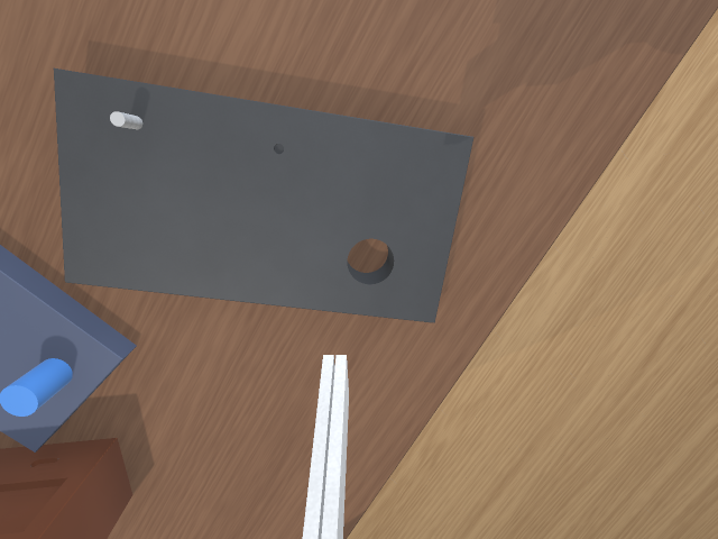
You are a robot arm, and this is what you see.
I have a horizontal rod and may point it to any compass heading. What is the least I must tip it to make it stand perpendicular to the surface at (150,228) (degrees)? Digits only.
90

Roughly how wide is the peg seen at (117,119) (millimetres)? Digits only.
7

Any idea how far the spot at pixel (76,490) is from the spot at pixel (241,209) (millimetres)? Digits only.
198

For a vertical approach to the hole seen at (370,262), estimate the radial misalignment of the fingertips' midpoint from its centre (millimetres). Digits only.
22

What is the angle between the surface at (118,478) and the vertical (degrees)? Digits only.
0

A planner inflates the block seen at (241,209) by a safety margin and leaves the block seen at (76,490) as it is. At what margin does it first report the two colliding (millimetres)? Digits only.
123

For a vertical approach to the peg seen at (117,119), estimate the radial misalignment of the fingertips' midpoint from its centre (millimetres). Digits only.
130

